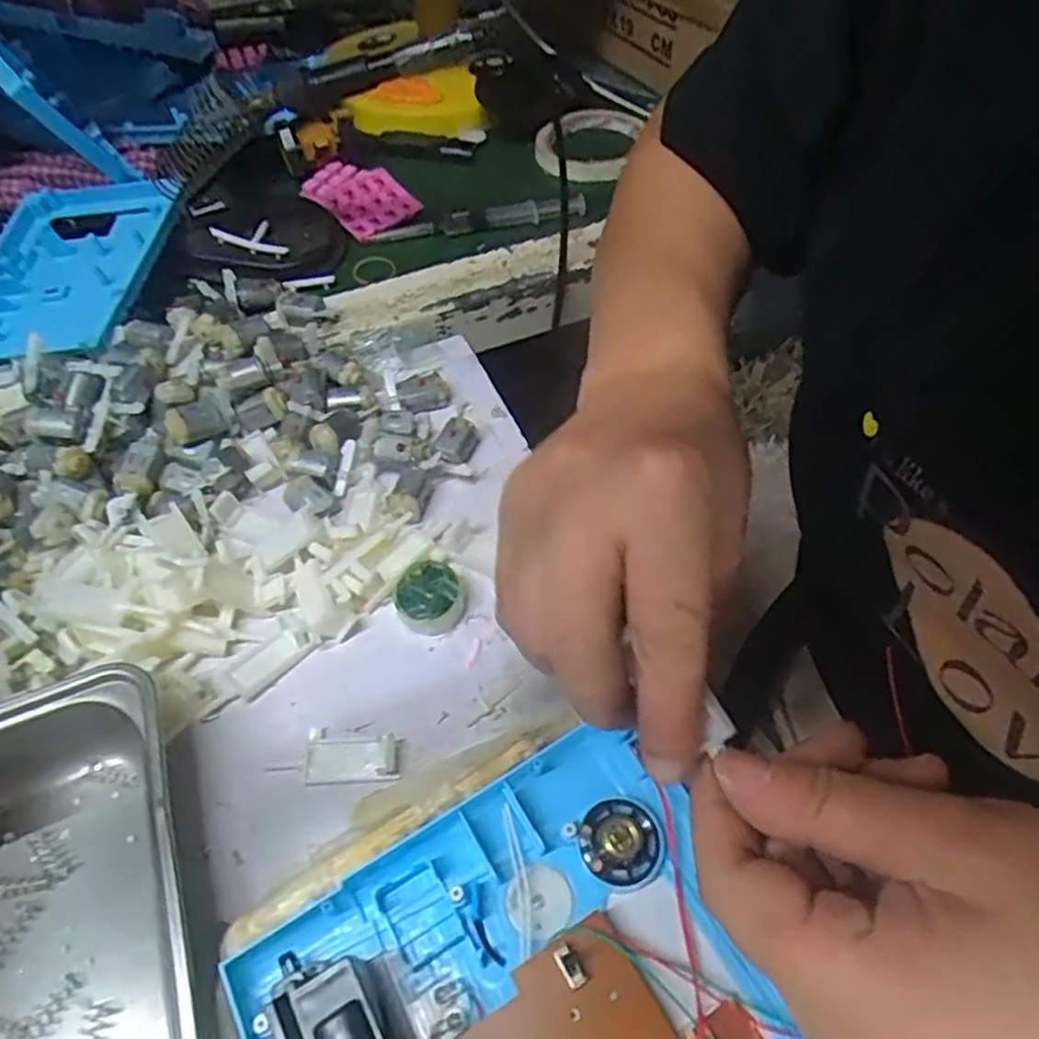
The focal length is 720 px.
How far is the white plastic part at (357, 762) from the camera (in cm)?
30.8
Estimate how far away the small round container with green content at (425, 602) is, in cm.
34.9
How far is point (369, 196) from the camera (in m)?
0.543
